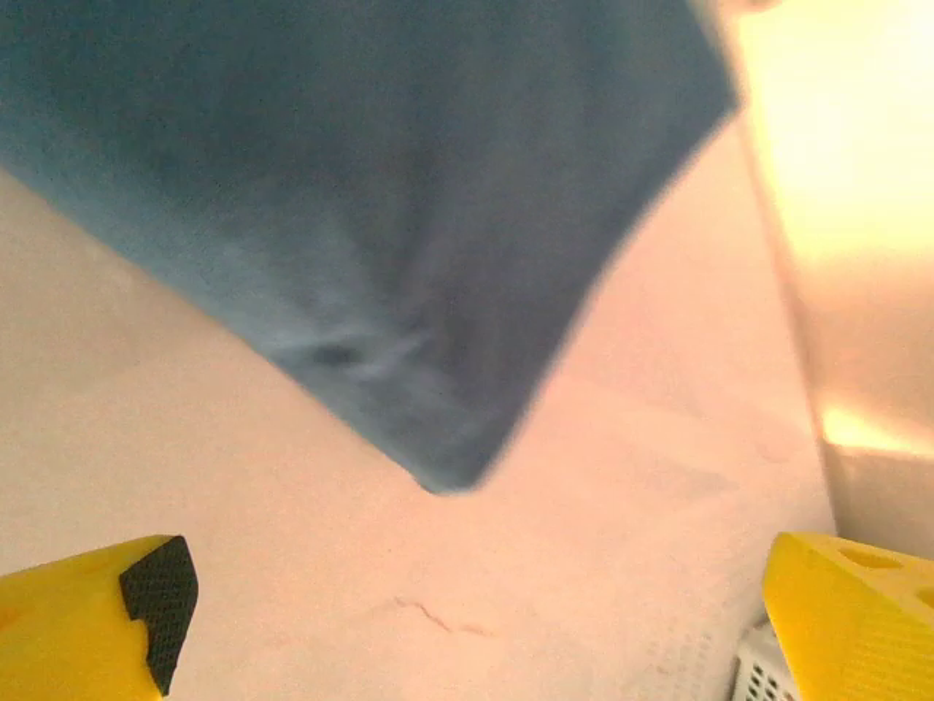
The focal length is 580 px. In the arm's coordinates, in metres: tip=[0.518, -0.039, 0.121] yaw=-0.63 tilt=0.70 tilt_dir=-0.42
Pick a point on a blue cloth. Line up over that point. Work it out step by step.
Blue cloth: at (394, 189)
Spot straight below the gripper: (249, 384)
Error right in the image ~ 0.032 m
Error up in the image ~ 0.056 m
Image right, in the arm's axes = (cos(yaw), sin(yaw)) = (cos(-0.63), sin(-0.63)) = (0.808, -0.589)
Image up, in the arm's axes = (-sin(yaw), cos(yaw)) = (0.589, 0.808)
Move = error right * image right + error up * image up = 0.032 * (0.808, -0.589) + 0.056 * (0.589, 0.808) = (0.059, 0.026) m
Goal = tip + move = (0.518, -0.039) + (0.059, 0.026) = (0.577, -0.013) m
Length of the move = sqrt(0.059**2 + 0.026**2) = 0.064 m
Already lined up (within 0.02 m)? 0.064 >= 0.02, so no
